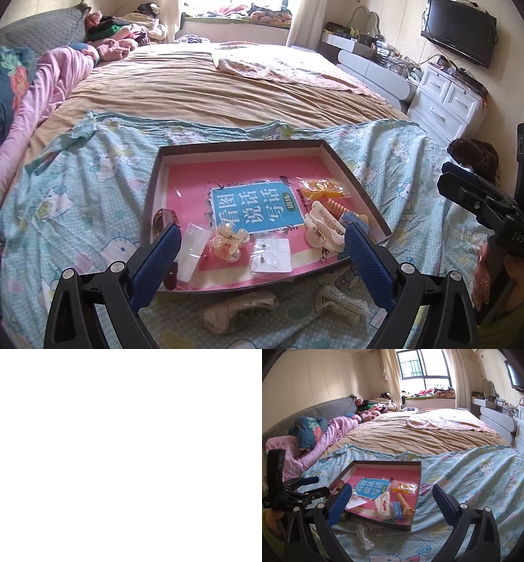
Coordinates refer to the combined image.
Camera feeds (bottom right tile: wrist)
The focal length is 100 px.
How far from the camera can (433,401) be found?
222.1cm

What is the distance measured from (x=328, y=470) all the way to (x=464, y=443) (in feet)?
2.503

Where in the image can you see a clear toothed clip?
(364, 537)

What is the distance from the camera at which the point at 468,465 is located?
29.4 centimetres

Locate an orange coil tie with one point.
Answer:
(403, 503)

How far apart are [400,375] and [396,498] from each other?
3.261m

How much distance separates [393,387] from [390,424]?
1.855 meters

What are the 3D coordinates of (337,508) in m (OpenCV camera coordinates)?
(-0.050, 0.047, 0.074)

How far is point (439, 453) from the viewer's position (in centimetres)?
41.5

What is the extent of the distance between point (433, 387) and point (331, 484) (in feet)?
11.376

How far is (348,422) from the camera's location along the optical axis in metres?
1.105

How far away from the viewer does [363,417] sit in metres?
1.559

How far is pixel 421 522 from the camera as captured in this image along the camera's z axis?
0.197m

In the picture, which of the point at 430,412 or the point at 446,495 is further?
the point at 430,412

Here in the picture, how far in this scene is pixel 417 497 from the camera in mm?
225

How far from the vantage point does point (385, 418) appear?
1.353 m

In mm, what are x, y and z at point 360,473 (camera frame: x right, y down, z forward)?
(-131, 68, 407)

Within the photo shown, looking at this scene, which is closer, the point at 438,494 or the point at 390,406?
the point at 438,494

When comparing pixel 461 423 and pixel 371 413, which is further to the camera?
pixel 371 413

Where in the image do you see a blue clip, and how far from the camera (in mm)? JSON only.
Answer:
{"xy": [397, 510], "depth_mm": 205}
